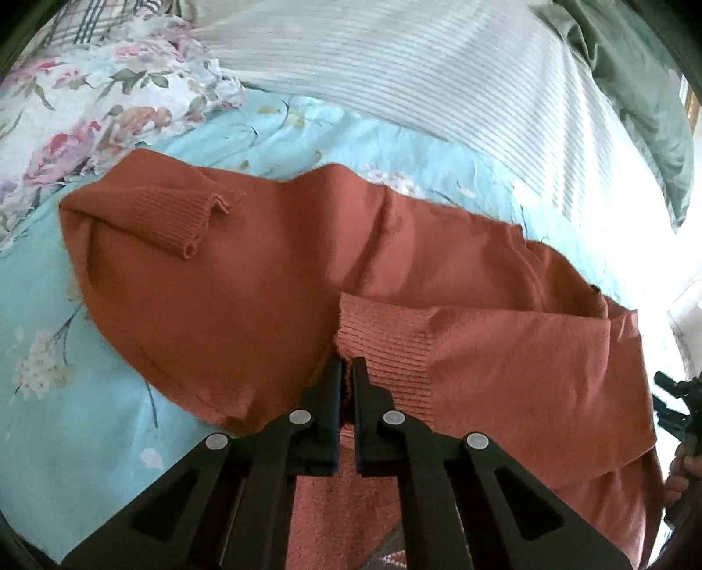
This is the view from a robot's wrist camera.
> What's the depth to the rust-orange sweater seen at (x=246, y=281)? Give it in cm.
Roughly 15 centimetres.
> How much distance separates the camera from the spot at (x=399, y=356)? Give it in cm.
Roughly 14 centimetres.
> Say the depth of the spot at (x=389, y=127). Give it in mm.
Roughly 313 millimetres.
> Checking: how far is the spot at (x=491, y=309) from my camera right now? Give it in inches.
Roughly 7 inches.
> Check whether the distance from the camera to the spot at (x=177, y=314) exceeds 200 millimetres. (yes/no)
No.
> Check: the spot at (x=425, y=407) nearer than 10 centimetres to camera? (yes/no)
No.
